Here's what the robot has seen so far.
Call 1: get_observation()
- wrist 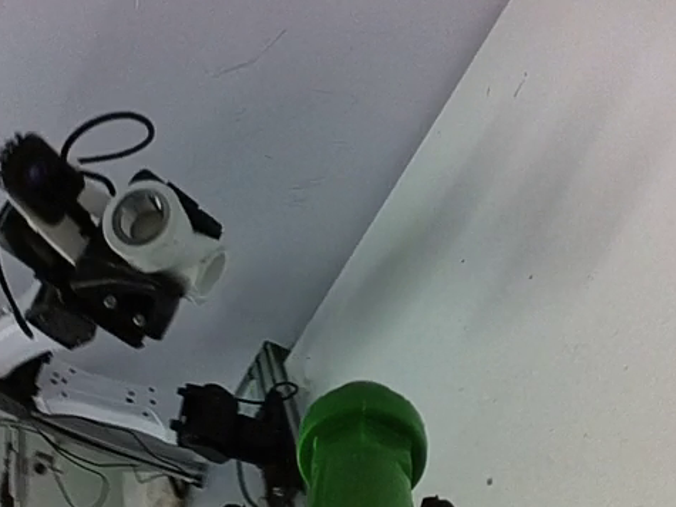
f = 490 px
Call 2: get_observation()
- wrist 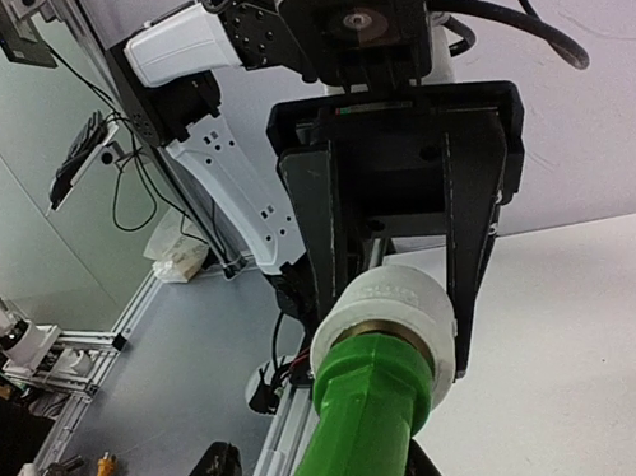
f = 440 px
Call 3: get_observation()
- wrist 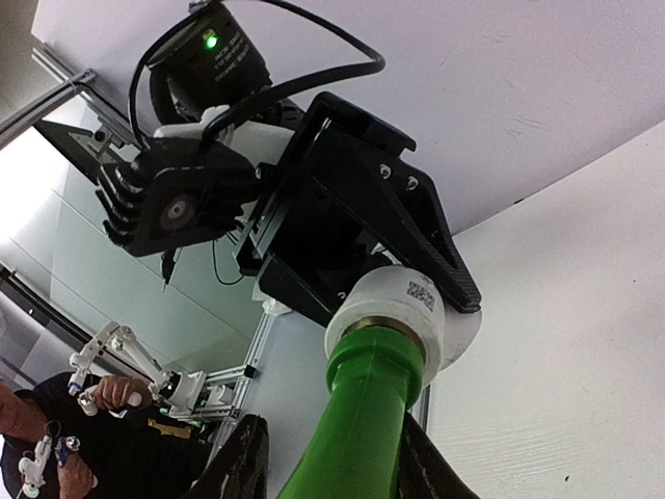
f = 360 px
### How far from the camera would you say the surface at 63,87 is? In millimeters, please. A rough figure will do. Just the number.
521

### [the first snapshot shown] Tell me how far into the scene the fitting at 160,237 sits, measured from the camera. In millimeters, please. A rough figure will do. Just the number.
205

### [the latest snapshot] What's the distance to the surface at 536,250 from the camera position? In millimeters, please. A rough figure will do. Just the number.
466

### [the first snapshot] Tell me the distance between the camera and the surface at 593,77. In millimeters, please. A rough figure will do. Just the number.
441

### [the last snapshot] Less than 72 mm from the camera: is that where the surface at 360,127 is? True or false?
false

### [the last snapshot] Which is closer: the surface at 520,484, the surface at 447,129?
surface at 520,484

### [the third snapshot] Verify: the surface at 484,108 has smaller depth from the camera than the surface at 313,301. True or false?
false

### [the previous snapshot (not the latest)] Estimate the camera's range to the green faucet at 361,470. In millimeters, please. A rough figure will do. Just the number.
62

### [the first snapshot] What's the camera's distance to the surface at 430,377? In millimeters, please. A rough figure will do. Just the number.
465

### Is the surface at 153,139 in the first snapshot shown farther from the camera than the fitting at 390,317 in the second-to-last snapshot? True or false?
true

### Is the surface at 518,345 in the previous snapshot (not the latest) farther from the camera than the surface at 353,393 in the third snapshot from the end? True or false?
true

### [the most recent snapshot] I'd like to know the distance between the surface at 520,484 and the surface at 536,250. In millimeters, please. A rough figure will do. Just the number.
326

